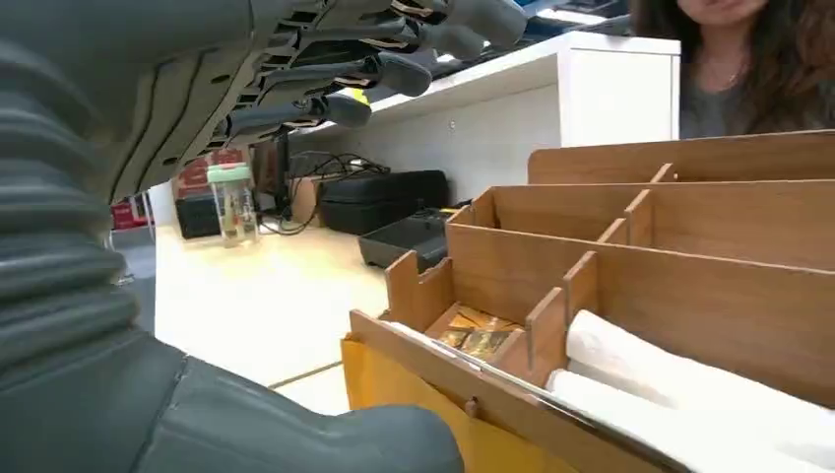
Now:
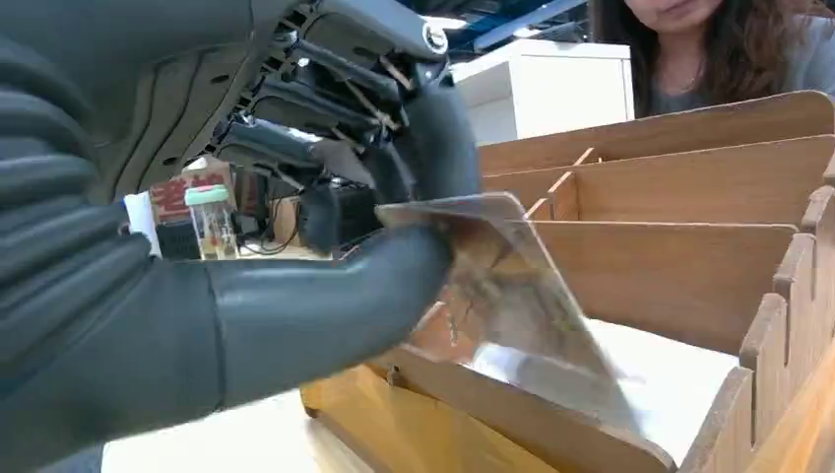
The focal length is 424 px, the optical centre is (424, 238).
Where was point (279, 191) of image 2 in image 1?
[299, 170]
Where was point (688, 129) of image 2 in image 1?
[786, 153]
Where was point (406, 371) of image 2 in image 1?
[486, 402]
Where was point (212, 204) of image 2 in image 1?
[233, 182]
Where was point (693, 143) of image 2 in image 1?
[790, 169]
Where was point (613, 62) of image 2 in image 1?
[664, 58]
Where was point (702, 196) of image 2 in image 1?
[804, 230]
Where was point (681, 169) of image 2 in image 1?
[782, 200]
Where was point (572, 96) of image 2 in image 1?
[620, 92]
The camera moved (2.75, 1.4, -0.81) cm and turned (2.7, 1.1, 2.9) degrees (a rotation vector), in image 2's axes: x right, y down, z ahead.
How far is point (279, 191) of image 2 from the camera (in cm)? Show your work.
Same point in image 1: (299, 170)
Lens distortion: small
With the camera's turn undone = (299, 170) rotated by (-2.7, -1.1, -2.9) degrees = (288, 197)
Parallax in x = 288 − 279 = 9 px, too small to triangulate
Depth ≈ 102.3 cm
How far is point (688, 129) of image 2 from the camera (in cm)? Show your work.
Same point in image 1: (786, 153)
Lens distortion: small
With the camera's turn undone = (786, 153) rotated by (-2.7, -1.1, -2.9) degrees = (765, 157)
Parallax in x = 765 − 688 = 77 px
Pixels from centre = 765 − 424 = 341 px
Depth = (focal length × move right − pixels from centre × move ahead) ÷ parallax = (424 × 2.75 − 341 × (-0.81)) ÷ 77 = (1166 − (-276.21)) ÷ 77 = 1442.21 ÷ 77 = 18.7 cm
